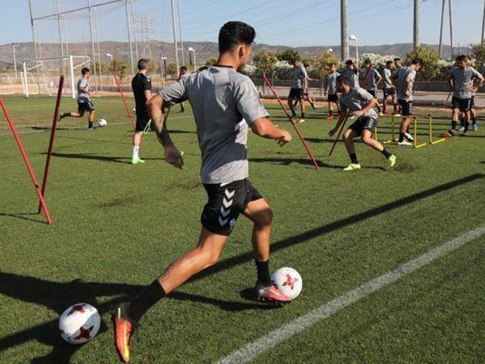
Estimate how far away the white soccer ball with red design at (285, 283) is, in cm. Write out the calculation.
Endpoints: (275, 270), (297, 297)
Real span: about 27.3 cm
Apparent span = sqrt((297 - 275)^2 + (297 - 270)^2) = 35 px
Focal length: about 500 px
Depth = focal length * real span / apparent span = 500 * 27.3 / 35 = 390.0 cm
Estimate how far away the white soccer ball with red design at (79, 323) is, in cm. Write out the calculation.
Endpoints: (58, 323), (100, 323)
Real span: about 29.1 cm
Apparent span = 100 - 58 = 42 px
Depth = focal length * real span / apparent span = 500 * 29.1 / 42 = 346.4 cm
